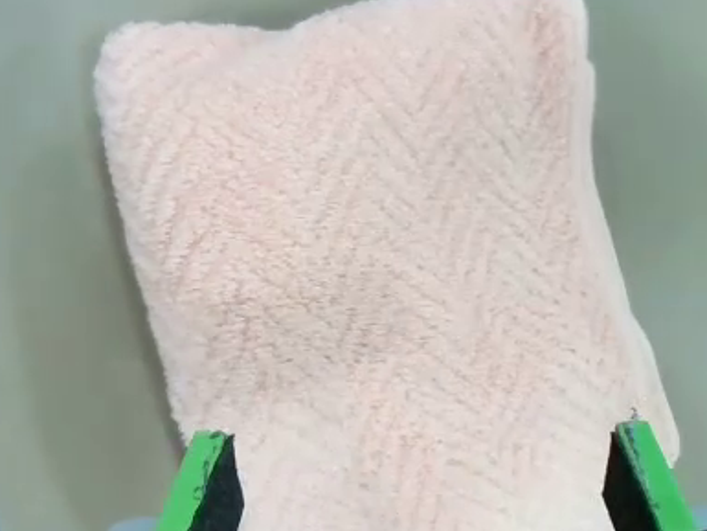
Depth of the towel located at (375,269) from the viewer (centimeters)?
22.5 cm.

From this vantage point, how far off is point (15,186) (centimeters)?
23.4 cm.

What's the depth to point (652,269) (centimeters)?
35.5 cm.

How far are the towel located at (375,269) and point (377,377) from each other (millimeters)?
37 mm.

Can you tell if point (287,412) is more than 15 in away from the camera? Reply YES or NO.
NO.

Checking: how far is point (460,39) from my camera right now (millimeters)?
237 mm.

